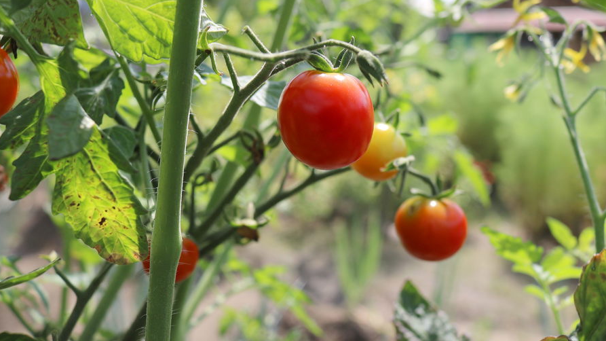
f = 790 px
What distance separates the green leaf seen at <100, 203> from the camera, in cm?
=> about 28.2 centimetres
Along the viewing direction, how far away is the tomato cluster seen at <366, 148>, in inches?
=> about 12.5 inches
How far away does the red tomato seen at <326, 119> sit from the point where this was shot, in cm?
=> about 29.7 centimetres
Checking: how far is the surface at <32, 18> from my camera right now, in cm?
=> about 29.1 centimetres
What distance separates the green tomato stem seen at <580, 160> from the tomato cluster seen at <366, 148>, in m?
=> about 0.139 metres
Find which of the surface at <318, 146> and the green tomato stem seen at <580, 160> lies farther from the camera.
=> the green tomato stem seen at <580, 160>
